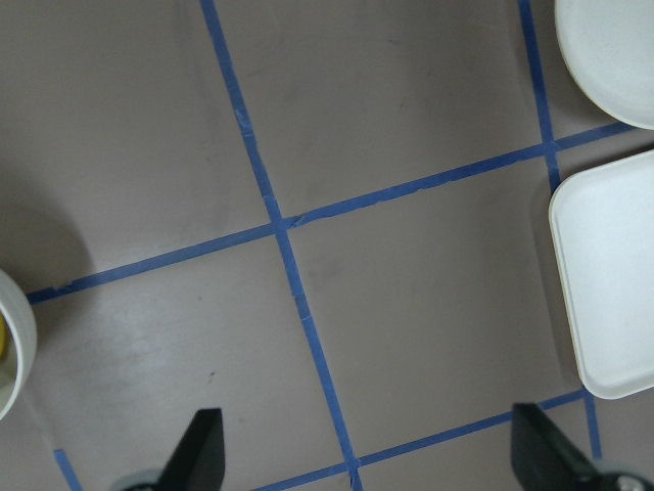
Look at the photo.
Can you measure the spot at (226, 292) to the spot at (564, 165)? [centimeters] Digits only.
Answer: 31
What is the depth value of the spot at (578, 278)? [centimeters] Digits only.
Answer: 43
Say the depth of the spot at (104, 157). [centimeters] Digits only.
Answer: 37
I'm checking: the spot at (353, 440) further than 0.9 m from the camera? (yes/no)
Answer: no
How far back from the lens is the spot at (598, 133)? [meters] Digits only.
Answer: 0.40
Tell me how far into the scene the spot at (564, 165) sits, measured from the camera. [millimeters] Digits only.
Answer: 404
